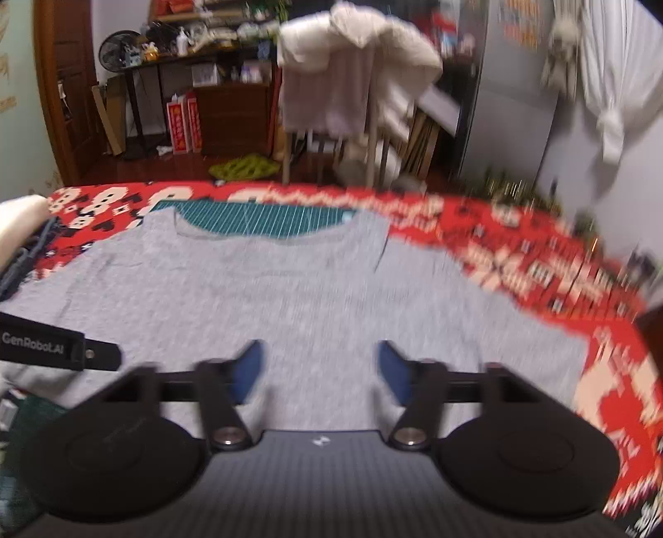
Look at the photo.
* **range to the spot at pixel (522, 89):** 1.122 metres
* **more distant: the red patterned cloth located at (559, 282) or the spot at pixel (412, 181):** the spot at pixel (412, 181)
* **camera depth of the spot at pixel (97, 354):** 0.136 metres
* **nearer item, the spot at pixel (145, 375) vs the spot at pixel (214, 42):** the spot at pixel (145, 375)
* **greater camera distance (the spot at pixel (472, 435), the spot at pixel (165, 104)):** the spot at pixel (165, 104)
* **d(the red patterned cloth located at (559, 282), the spot at pixel (214, 42)):** 1.906 metres
